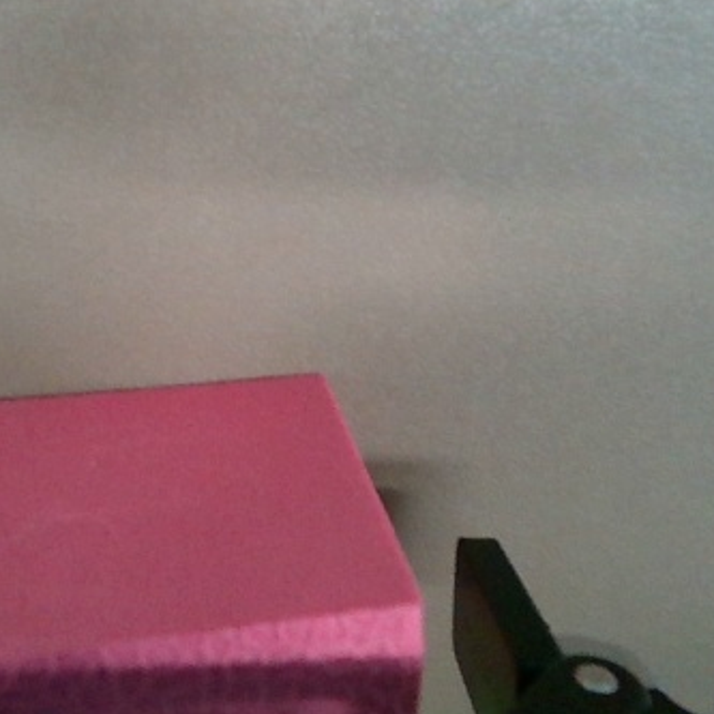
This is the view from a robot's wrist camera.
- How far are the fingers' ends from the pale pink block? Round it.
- 7 cm.
